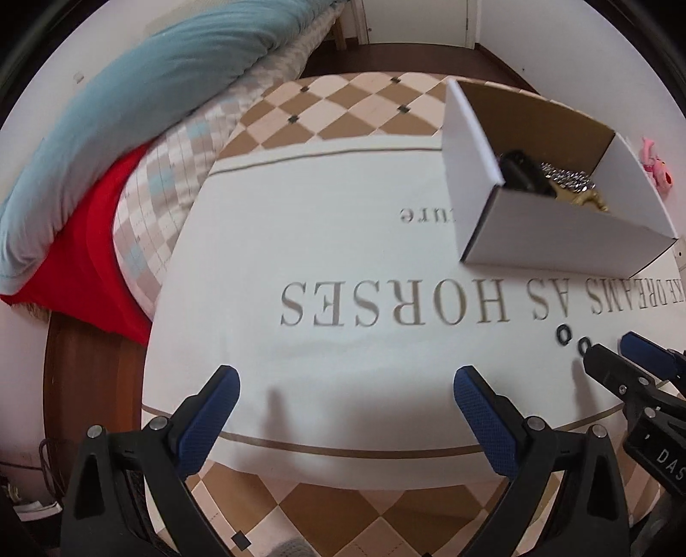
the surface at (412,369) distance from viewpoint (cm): 13.8
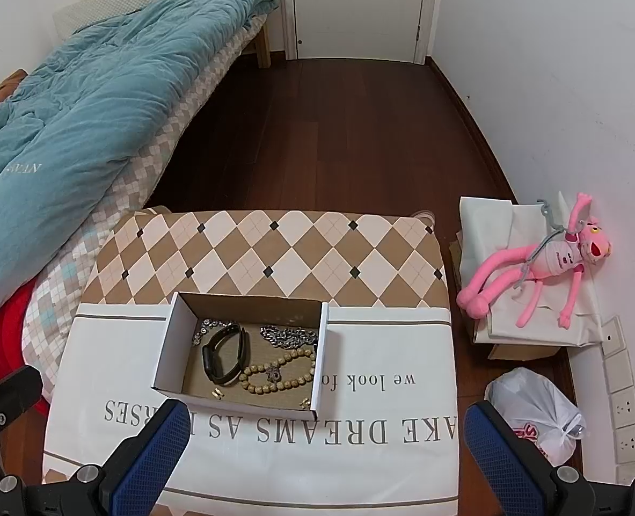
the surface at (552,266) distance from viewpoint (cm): 67.7
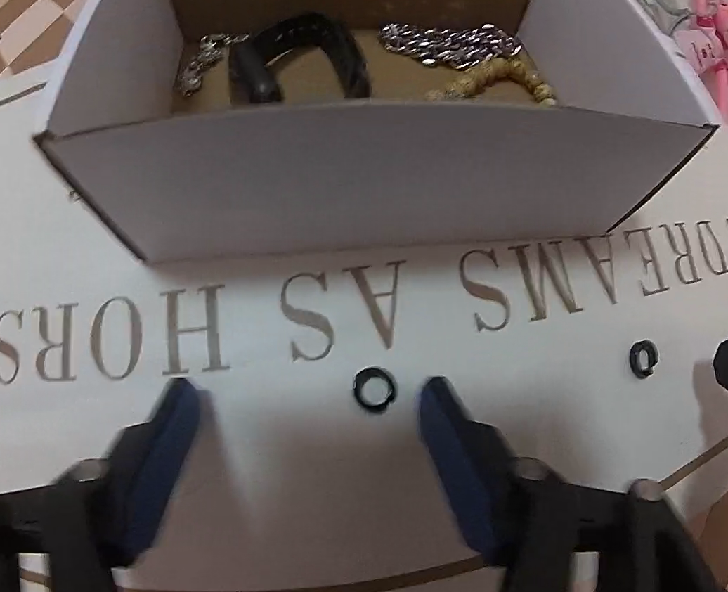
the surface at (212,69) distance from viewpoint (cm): 16.3
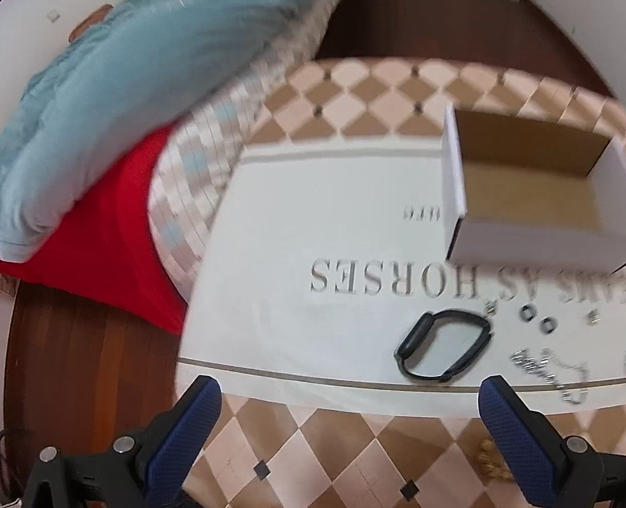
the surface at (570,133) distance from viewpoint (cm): 20.7
